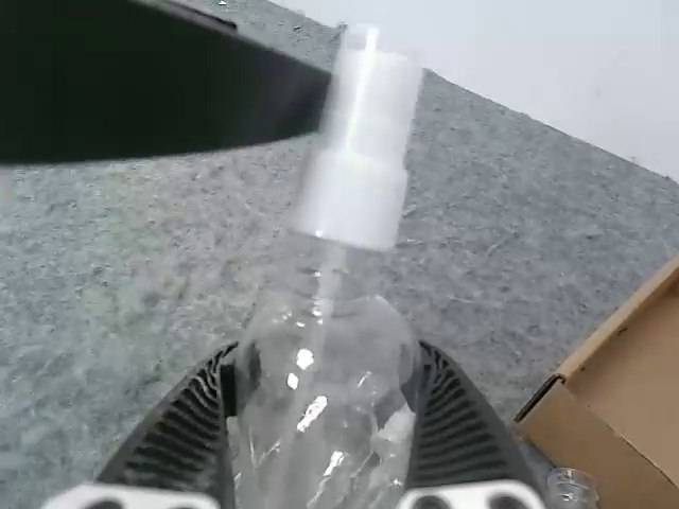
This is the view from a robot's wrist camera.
From the camera's point of view, is the spot at (x=458, y=344) more than 5 in away? (Y/N)

Y

How far are the spot at (x=75, y=475) and the spot at (x=570, y=186) from each other?

16.3 in

How far are the spot at (x=484, y=222) and the spot at (x=23, y=452) from each other?

12.7 in

distance camera the spot at (x=75, y=475)

8.4 in

What is the depth value of the spot at (x=222, y=194)?

13.3 in

Camera-to-spot at (x=570, y=186) range?

16.7 in

